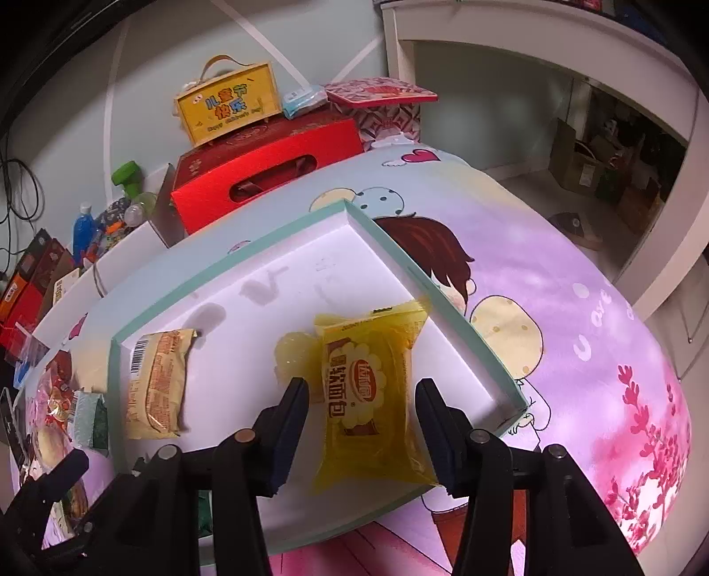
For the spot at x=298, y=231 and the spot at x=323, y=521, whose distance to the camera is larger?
the spot at x=298, y=231
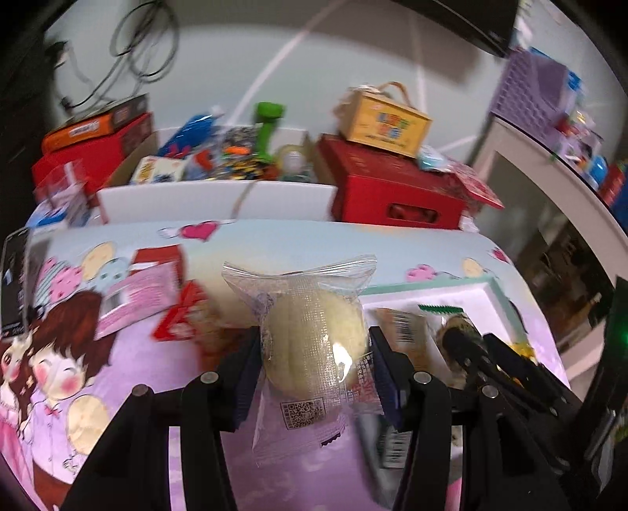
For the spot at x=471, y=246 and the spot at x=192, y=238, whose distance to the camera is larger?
the spot at x=471, y=246
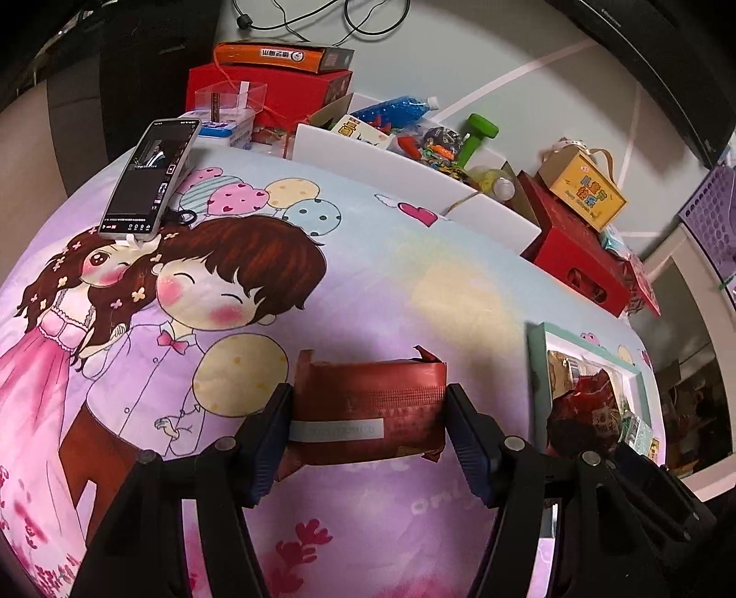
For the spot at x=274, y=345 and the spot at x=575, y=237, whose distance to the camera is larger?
the spot at x=575, y=237
